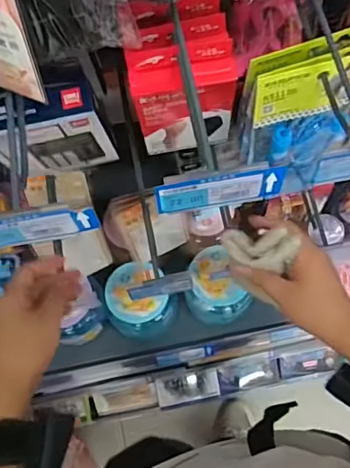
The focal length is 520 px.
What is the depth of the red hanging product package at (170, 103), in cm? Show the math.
Edge pixels: (129, 93), (238, 73)
True size ≈ 11.7 cm
Apparent size = sqrt((238 - 129)^2 + (93 - 73)^2) = 111 px
Distance = focal length * true size / apparent size = 520 * 11.7 / 111 = 54.8 cm
